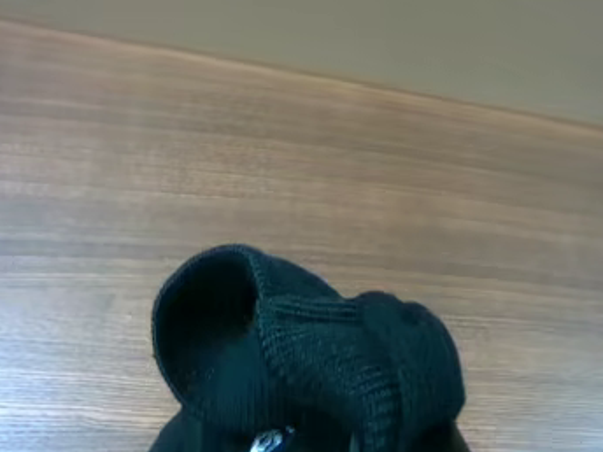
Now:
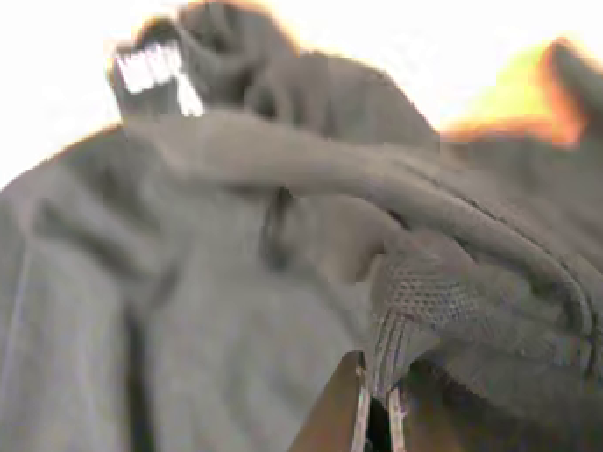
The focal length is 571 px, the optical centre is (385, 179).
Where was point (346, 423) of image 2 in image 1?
on the gripper
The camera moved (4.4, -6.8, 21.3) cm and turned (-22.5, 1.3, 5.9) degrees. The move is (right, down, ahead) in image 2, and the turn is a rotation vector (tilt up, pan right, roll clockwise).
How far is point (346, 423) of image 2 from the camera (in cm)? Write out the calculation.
In image 1: it moves with the camera, so can't triangulate
Depth ≈ 6.9 cm
